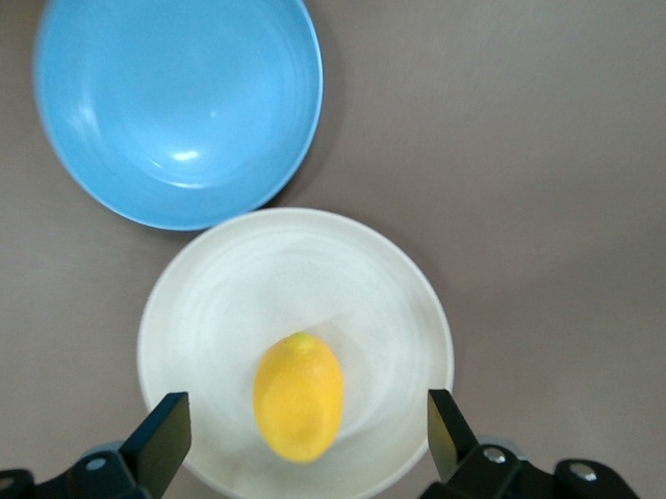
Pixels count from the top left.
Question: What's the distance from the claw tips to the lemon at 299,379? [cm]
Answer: 9.8 centimetres

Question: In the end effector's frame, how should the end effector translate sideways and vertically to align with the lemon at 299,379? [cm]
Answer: left 1.2 centimetres, then down 3.4 centimetres

